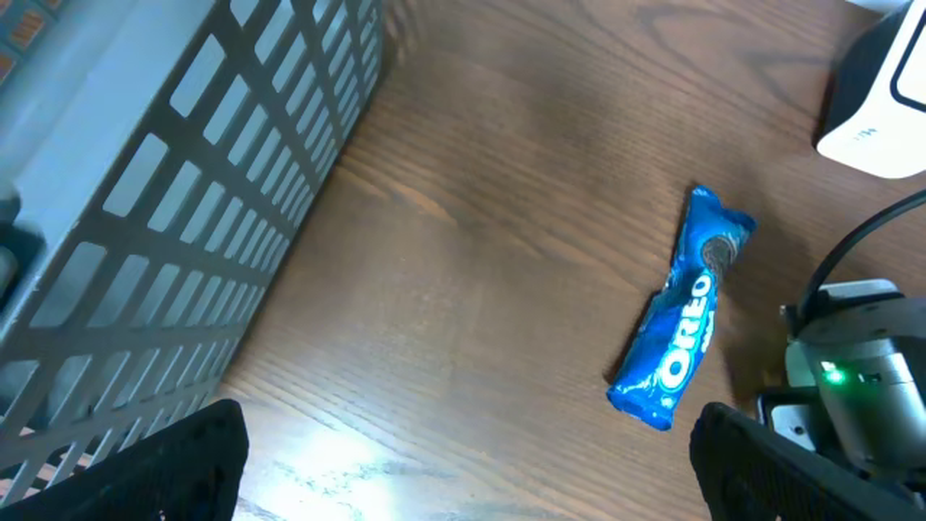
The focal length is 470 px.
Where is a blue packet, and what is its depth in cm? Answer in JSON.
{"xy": [670, 342], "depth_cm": 34.3}
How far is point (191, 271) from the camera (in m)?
0.22
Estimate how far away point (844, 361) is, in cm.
19.8
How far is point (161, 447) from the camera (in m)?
0.07
